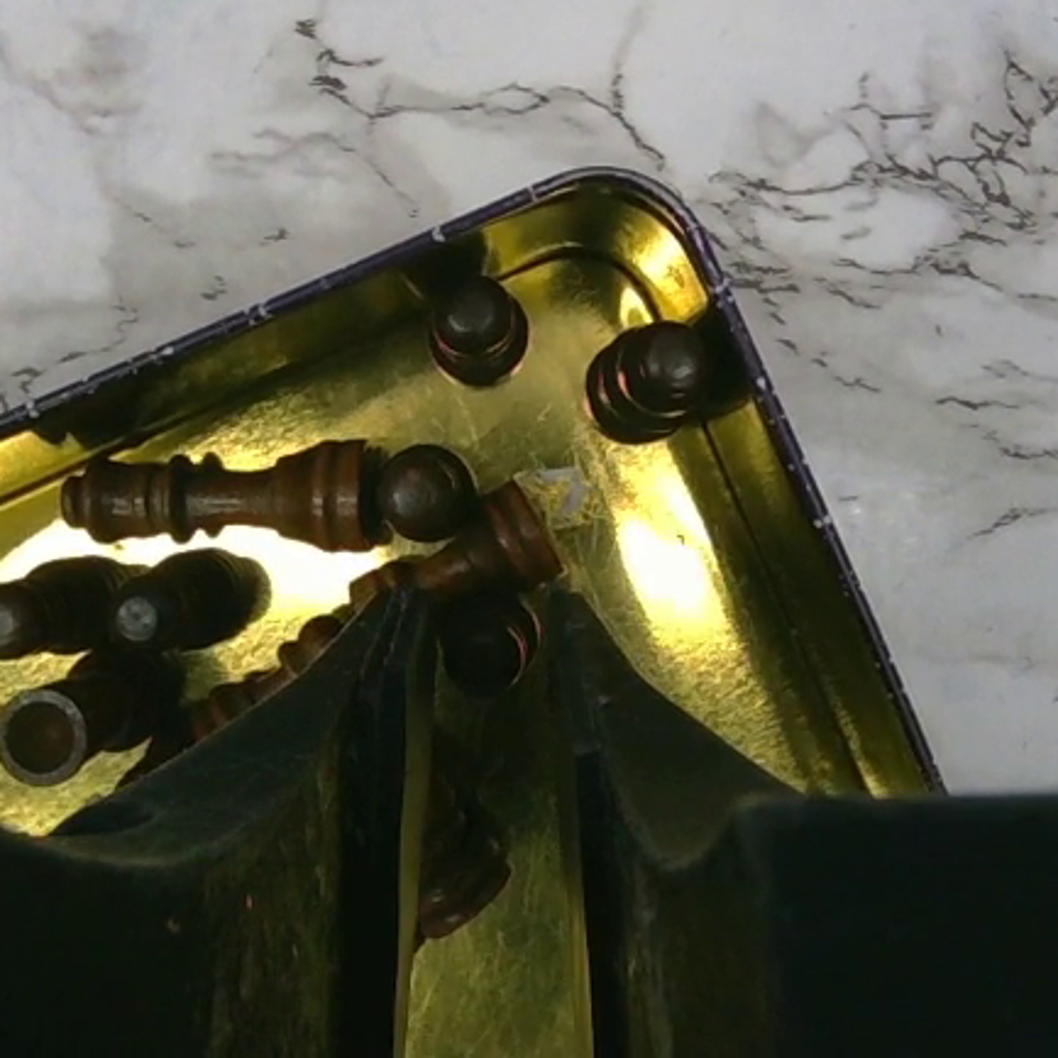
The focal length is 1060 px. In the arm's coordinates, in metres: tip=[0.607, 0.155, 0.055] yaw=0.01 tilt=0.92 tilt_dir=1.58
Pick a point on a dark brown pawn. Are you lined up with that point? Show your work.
Dark brown pawn: at (477, 318)
Where the gripper would land if lowered vertically: (489, 607)
Offset right in the image ≈ -0.002 m
Offset up in the image ≈ 0.041 m
Image right, in the arm's axes = (cos(yaw), sin(yaw)) = (cos(0.01), sin(0.01)) = (1.000, 0.010)
Image up, in the arm's axes = (-sin(yaw), cos(yaw)) = (-0.010, 1.000)
Move = offset right × image right + offset up × image up = -0.002 × (1.000, 0.010) + 0.041 × (-0.010, 1.000) = (-0.002, 0.041) m
New position = tip + move = (0.607, 0.155) + (-0.002, 0.041) = (0.605, 0.196) m
Distance to move = √((-0.002)² + 0.041²) = 0.041 m
Lined up (within 0.02 m)? 0.041 ≥ 0.02, so no
